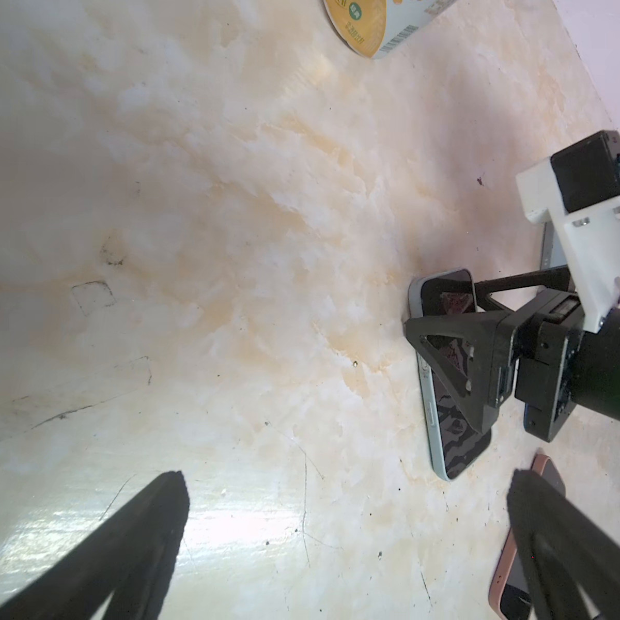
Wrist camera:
TCP lateral offset to the bare phone at x=442, y=293 - right by 8 centimetres
gripper approach distance the bare phone at x=442, y=293 - 18 centimetres
